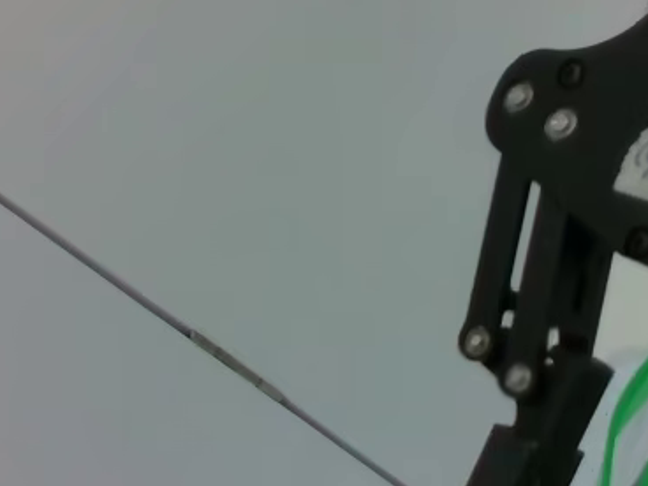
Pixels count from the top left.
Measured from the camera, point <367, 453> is 43.9 centimetres away.
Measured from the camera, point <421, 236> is 48.0 centimetres away.
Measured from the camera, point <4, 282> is 36.6 centimetres away.
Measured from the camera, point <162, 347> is 39.6 centimetres away.
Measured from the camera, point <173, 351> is 39.8 centimetres away.
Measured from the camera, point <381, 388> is 44.9 centimetres away.
